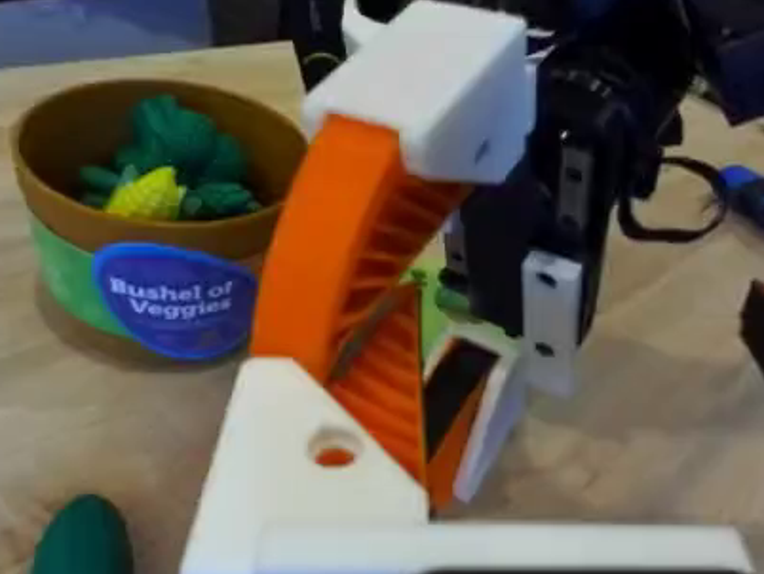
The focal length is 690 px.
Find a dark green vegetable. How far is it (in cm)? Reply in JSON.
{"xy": [78, 559], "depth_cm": 23.9}
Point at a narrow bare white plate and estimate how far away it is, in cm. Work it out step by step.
Pixel: (553, 301)
Endpoints: (523, 321), (578, 324)
Size in pixels = √((578 − 523)² + (324 − 321)²) = 55 px
Actual size ≈ 2.0 cm
Depth = focal length × actual size ÷ size in pixels = 690 × 2.0 ÷ 55 = 25.1 cm
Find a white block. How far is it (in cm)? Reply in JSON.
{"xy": [411, 84], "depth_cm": 13.6}
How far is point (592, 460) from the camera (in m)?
0.37
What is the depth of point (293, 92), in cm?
63.9
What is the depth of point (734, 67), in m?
0.25
